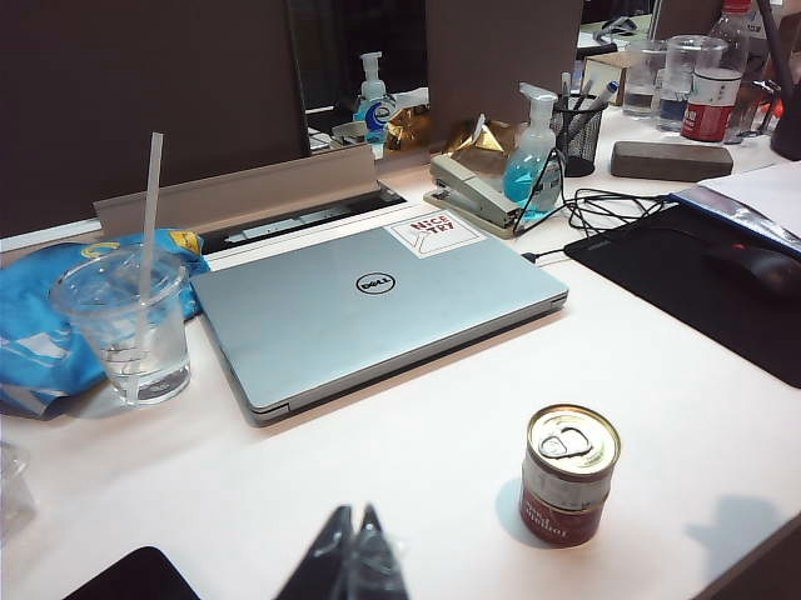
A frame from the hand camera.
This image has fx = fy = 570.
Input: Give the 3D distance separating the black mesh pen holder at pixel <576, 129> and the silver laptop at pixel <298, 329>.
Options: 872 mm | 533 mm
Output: 533 mm
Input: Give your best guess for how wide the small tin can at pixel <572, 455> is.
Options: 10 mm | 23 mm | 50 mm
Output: 50 mm
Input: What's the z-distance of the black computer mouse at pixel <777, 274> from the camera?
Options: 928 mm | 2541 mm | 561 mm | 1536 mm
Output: 561 mm
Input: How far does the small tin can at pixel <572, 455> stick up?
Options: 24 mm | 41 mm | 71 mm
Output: 71 mm
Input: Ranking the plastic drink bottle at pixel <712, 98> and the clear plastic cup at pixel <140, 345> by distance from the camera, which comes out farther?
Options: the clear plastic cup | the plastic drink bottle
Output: the plastic drink bottle
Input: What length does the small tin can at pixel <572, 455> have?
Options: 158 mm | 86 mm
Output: 86 mm
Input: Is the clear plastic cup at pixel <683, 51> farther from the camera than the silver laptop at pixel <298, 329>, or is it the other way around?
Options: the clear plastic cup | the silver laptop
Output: the clear plastic cup
